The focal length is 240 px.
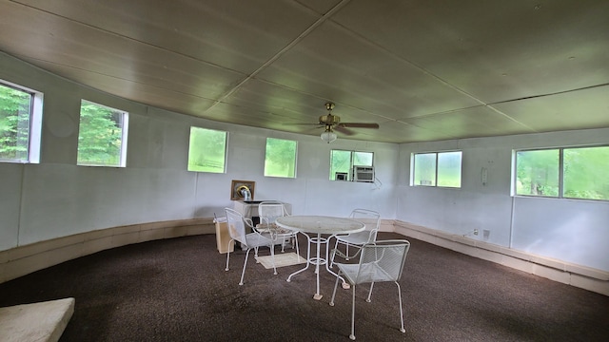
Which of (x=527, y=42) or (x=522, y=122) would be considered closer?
(x=527, y=42)

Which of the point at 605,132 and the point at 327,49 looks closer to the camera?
the point at 327,49

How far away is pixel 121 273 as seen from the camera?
9.79 ft

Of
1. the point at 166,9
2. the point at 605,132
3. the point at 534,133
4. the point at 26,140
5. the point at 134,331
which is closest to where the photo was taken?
the point at 166,9

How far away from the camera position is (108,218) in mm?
3816

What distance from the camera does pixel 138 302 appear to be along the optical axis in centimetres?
235

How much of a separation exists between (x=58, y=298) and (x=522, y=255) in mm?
6430

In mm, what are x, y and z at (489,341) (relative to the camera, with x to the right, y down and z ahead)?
(1624, 1499, 2088)

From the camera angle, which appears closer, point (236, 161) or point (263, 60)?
point (263, 60)

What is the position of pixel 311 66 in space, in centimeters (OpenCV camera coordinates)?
(7, -99, 226)

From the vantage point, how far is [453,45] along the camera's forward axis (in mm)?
1763

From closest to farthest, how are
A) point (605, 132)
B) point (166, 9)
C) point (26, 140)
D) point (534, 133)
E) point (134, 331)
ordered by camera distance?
point (166, 9)
point (134, 331)
point (26, 140)
point (605, 132)
point (534, 133)

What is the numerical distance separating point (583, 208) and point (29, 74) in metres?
7.61

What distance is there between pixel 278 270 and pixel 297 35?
9.51 ft

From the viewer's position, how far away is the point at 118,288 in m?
2.60

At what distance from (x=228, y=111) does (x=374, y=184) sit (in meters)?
4.22

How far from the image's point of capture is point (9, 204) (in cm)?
258

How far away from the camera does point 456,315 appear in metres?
2.47

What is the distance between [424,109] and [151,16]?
3273 millimetres

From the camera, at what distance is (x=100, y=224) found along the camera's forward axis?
146 inches

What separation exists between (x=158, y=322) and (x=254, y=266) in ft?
4.83

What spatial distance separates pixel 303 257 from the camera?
155 inches

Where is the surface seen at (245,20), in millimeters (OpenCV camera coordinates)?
(-408, -1034, 1632)
